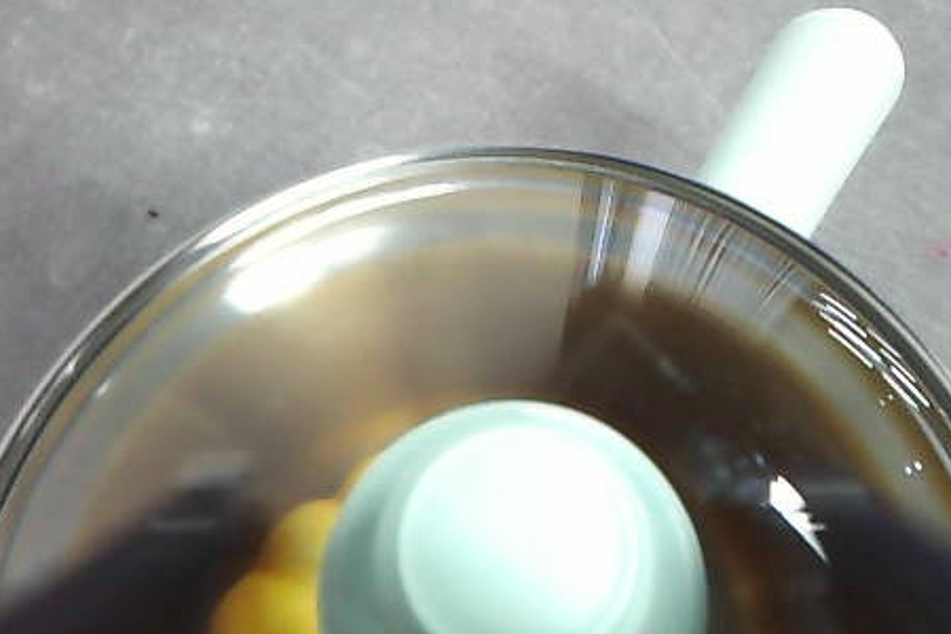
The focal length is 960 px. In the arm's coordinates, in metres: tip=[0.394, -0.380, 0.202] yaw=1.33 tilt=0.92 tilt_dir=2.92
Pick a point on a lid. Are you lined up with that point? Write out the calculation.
Lid: pixel (694, 358)
Spot straight below the gripper: (526, 495)
Offset right in the picture ≈ 0.027 m
Offset up in the picture ≈ 0.029 m
Picture right, in the arm's axes = (cos(yaw), sin(yaw)) = (cos(1.33), sin(1.33)) = (0.238, 0.971)
Picture up, in the arm's axes = (-sin(yaw), cos(yaw)) = (-0.971, 0.238)
Move = offset right × picture right + offset up × picture up = 0.027 × (0.238, 0.971) + 0.029 × (-0.971, 0.238) = (-0.022, 0.033) m
Goal = tip + move = (0.394, -0.380) + (-0.022, 0.033) = (0.372, -0.347) m
Distance to move = √((-0.022)² + 0.033²) = 0.040 m
Lined up (within 0.02 m)? 0.040 ≥ 0.02, so no
